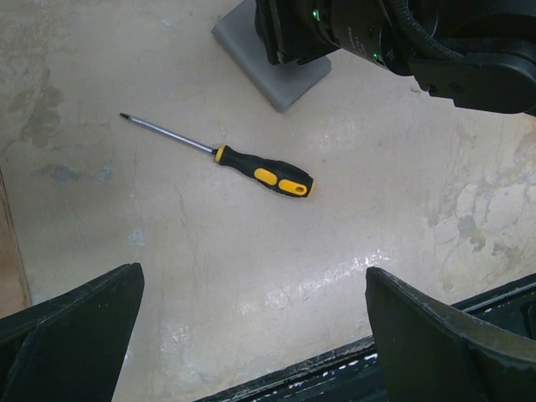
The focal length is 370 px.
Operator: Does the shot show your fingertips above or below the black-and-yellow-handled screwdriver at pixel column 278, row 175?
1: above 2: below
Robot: 2
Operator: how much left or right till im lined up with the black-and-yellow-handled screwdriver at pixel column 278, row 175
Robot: right: 1.4cm
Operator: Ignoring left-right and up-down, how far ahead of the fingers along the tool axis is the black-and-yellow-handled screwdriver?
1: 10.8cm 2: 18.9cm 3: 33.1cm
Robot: 2
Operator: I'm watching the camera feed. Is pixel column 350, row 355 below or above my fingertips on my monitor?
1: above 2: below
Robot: 2
